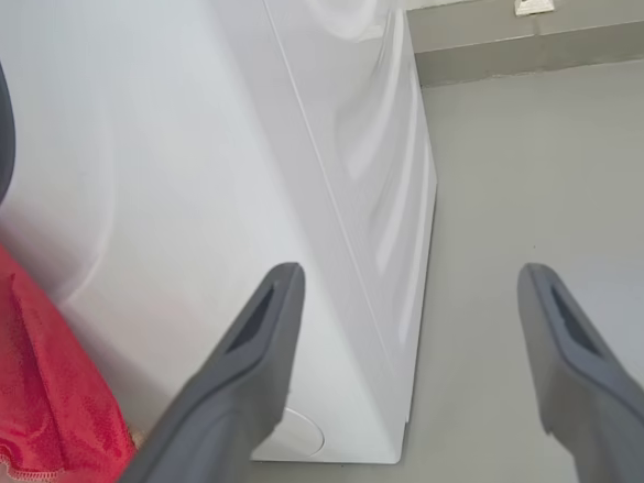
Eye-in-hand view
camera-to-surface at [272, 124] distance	25.5 cm.
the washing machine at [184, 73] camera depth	23.1 cm.
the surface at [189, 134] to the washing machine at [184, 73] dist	3.1 cm.
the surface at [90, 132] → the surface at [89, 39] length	5.6 cm.
